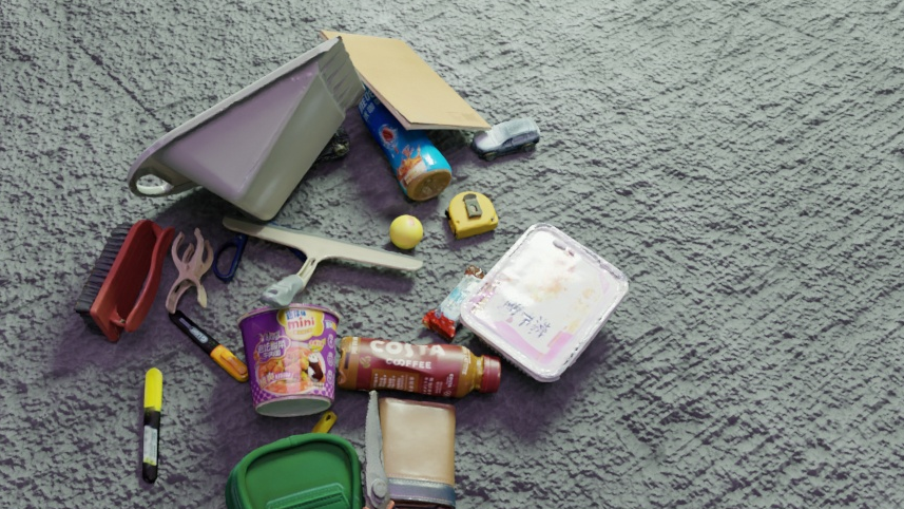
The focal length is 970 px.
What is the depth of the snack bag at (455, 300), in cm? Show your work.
Opposite edges: (472, 264), (437, 334)
Physical span parallel to the image plane ≈ 9.0 cm
Span in pixels = √((472 - 437)² + (334 - 264)²) = 78 px
Depth = focal length · physical span / span in pixels = 970 · 9.0 / 78 = 111.9 cm
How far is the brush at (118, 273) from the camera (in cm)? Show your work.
Opposite edges: (154, 222), (99, 333)
Physical span parallel to the image plane ≈ 14.0 cm
Span in pixels = √((154 - 99)² + (333 - 222)²) = 124 px
Depth = focal length · physical span / span in pixels = 970 · 14.0 / 124 = 109.5 cm
